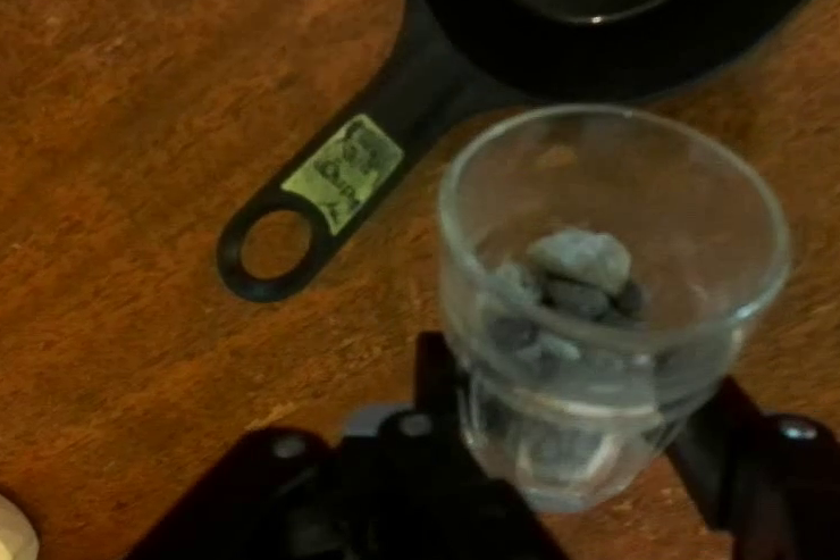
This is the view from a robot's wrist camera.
| the label depth from viewpoint | 18 cm |
| d(the cup seen at x=590, y=178, the label seen at x=343, y=173) | 6 cm |
